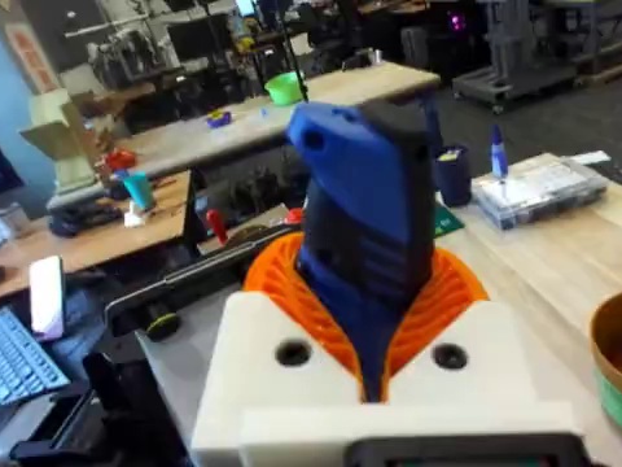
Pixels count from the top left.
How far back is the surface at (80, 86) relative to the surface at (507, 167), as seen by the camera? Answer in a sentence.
Depth-wise, the surface at (80, 86) exceeds the surface at (507, 167) by 4.01 meters.
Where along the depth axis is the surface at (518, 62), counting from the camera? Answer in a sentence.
The distance between the lens and the surface at (518, 62) is 3.90 meters.
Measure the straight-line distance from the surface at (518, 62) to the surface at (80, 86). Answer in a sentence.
The real-world distance between the surface at (518, 62) and the surface at (80, 86) is approximately 4.16 meters.
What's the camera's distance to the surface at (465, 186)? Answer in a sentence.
Measured from the camera, the surface at (465, 186) is 0.85 meters away.
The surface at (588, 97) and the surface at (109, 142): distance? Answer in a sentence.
The vector from the surface at (588, 97) to the surface at (109, 142) has a length of 3.40 meters.
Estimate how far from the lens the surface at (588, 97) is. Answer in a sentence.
Looking through the camera, the surface at (588, 97) is about 3.49 meters away.
